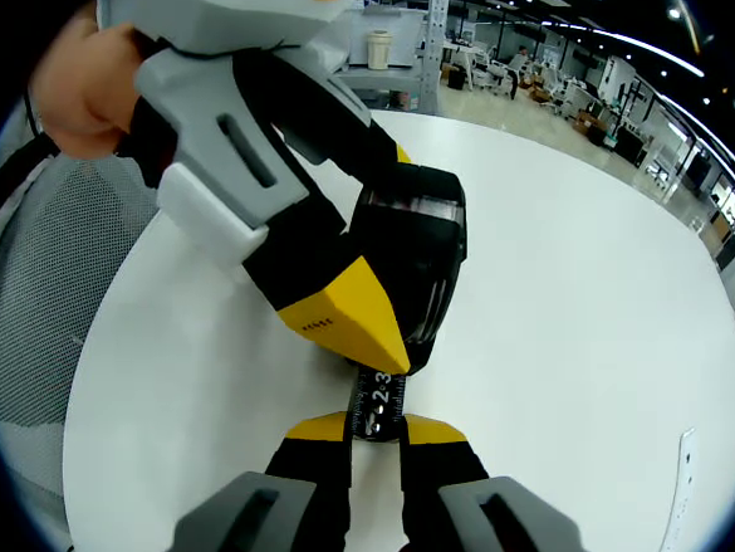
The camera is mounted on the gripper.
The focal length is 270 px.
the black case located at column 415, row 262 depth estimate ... 3.5 in
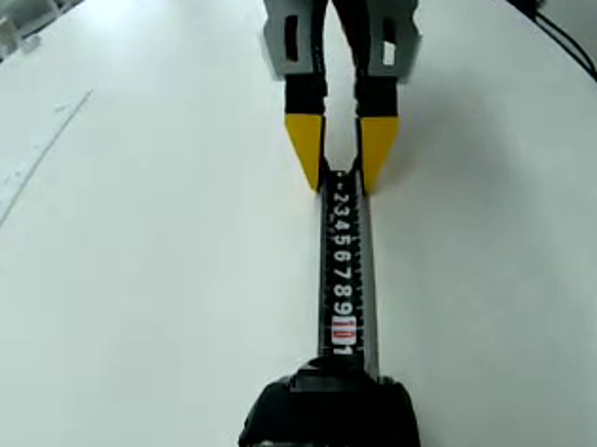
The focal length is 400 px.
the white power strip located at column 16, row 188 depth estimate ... 13.2 in
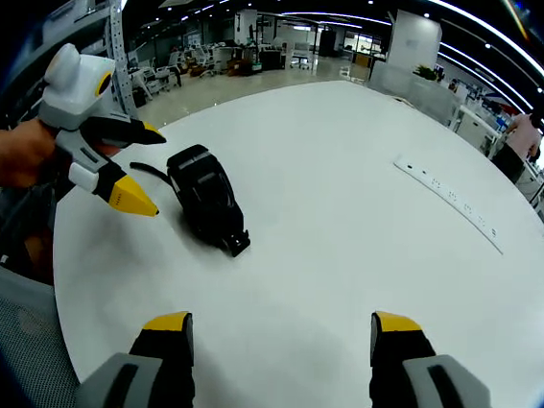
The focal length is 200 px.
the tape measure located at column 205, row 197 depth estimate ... 6.6 in
